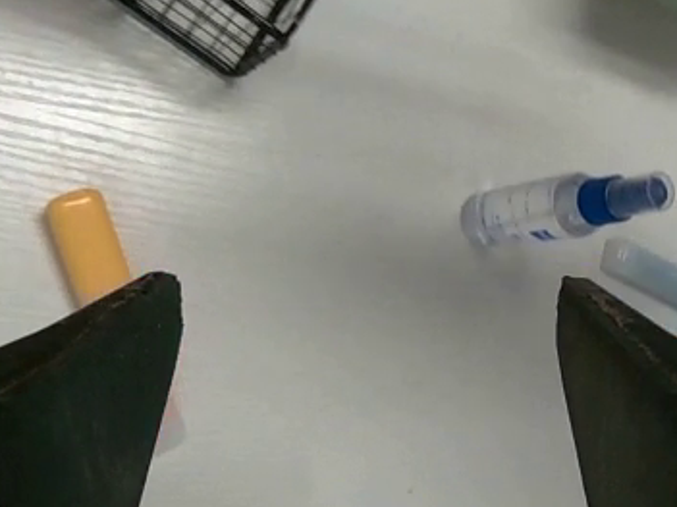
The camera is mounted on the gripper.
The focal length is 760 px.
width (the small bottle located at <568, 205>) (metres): 0.029
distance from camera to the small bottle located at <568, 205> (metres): 0.357
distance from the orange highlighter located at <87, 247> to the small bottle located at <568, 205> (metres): 0.215
